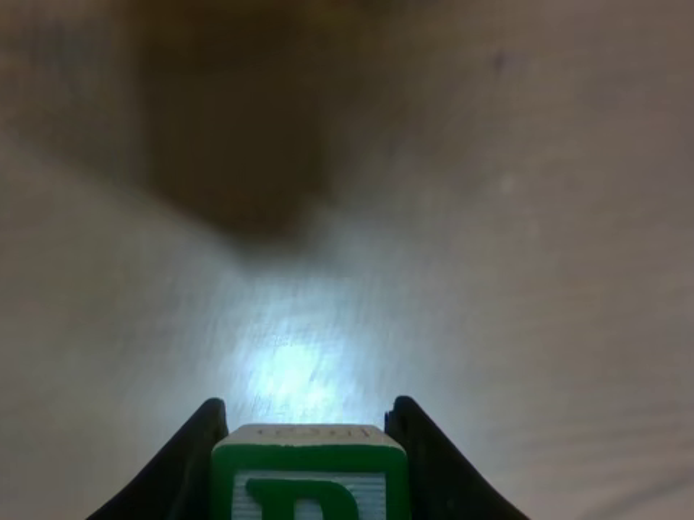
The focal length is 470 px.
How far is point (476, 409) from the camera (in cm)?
16.5
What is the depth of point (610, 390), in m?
0.17
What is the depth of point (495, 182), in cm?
14.2
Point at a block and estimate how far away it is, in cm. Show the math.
Position in the image: (298, 471)
Endpoints: (211, 472), (407, 472)
Apparent size = 407 − 211 = 196 px
Physical size ≈ 2.9 cm
Distance = focal length × physical size / apparent size = 470 × 2.9 / 196 = 7.0 cm
